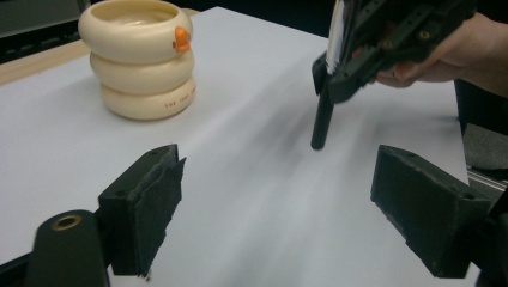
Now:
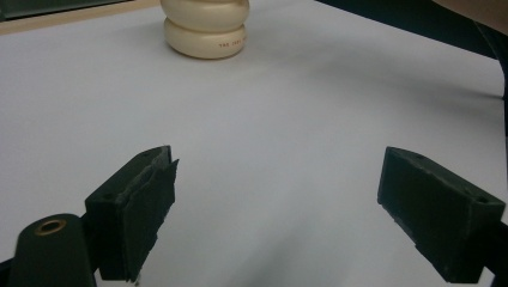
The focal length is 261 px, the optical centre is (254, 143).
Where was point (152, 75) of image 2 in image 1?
[92, 152]
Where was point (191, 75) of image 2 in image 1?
[137, 145]
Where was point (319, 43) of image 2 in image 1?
[275, 77]
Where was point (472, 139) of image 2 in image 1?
hidden
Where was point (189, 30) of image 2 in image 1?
[130, 93]
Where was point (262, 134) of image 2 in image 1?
[221, 212]
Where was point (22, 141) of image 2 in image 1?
out of view
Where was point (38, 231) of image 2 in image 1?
on the gripper
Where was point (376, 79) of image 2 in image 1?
[336, 114]
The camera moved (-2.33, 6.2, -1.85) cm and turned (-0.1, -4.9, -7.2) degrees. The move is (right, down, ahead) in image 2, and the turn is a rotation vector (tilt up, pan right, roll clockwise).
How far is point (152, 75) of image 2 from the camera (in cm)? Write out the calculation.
Match in image 1: (92, 152)
Lens distortion: small
Without the rotation = (92, 152) rotated by (0.1, 4.9, 7.2) degrees = (122, 133)
Shift in y = 133 - 75 = 58 px
Pixels from centre = 133 - 143 = -10 px
Depth = (focal length · move down - pixels from centre · move ahead) / shift = (261 · 6.2 - (-10) · (-1.85)) / 58 = (1618.2 - 18.5) / 58 = 1599.7 / 58 = 27.6 cm
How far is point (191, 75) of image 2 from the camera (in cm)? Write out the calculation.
Match in image 1: (137, 145)
Lens distortion: small
Without the rotation = (137, 145) rotated by (0.1, 4.9, 7.2) degrees = (163, 132)
Shift in y = 132 - 75 = 57 px
Pixels from centre = 132 - 143 = -11 px
Depth = (focal length · move down - pixels from centre · move ahead) / shift = (261 · 6.2 - (-11) · (-1.85)) / 57 = (1618.2 - 20.35) / 57 = 1597.85 / 57 = 28.0 cm
